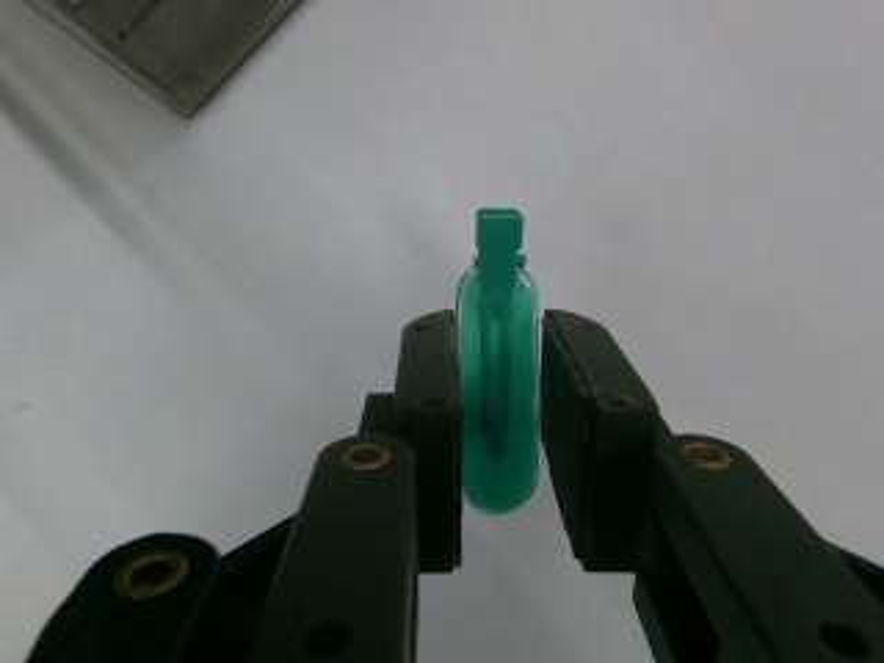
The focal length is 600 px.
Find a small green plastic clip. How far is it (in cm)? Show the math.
Location: (495, 291)
Opposite edges: (498, 211), (498, 512)
Size in the image = 512 − 211 = 301 px
Real size ≈ 4.8 cm
Distance from the camera = focal length × real size / size in the image = 600 × 4.8 / 301 = 9.6 cm
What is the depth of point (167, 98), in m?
0.14
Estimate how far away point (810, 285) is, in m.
0.14
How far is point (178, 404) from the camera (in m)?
0.15
